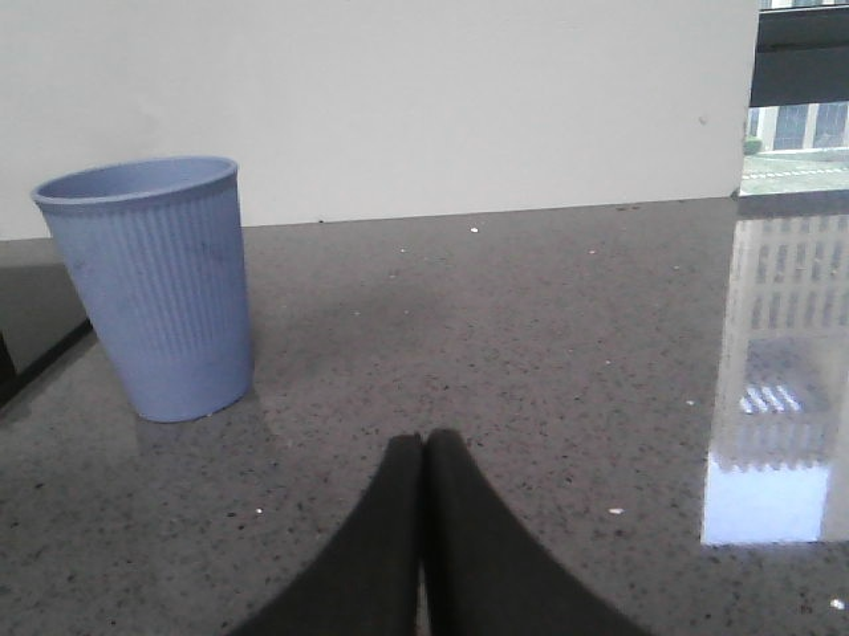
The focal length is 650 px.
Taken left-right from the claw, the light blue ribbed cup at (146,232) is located 0.108 m left.
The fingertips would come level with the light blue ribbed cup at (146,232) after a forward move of 0.149 m.
